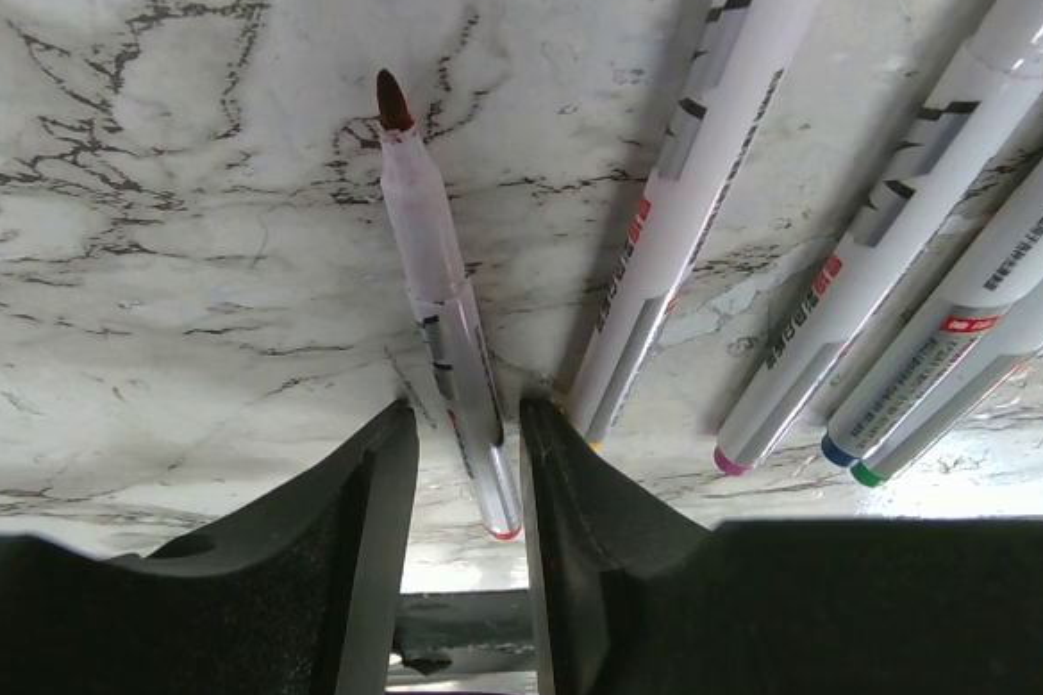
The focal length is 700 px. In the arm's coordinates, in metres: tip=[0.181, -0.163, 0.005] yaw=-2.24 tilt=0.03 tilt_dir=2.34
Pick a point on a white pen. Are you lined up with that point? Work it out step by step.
White pen: pixel (438, 288)
Spot straight below the gripper: (469, 410)
Gap right in the image ≈ -0.003 m
Gap up in the image ≈ 0.047 m
Image right, in the arm's axes = (cos(yaw), sin(yaw)) = (cos(-2.24), sin(-2.24)) = (-0.620, -0.784)
Image up, in the arm's axes = (-sin(yaw), cos(yaw)) = (0.784, -0.620)
Move = gap right × image right + gap up × image up = -0.003 × (-0.620, -0.784) + 0.047 × (0.784, -0.620) = (0.039, -0.027) m
Goal = tip + move = (0.181, -0.163) + (0.039, -0.027) = (0.220, -0.190) m
Distance to move = √(0.039² + (-0.027)²) = 0.047 m
Lined up (within 0.02 m)? 0.047 ≥ 0.02, so no
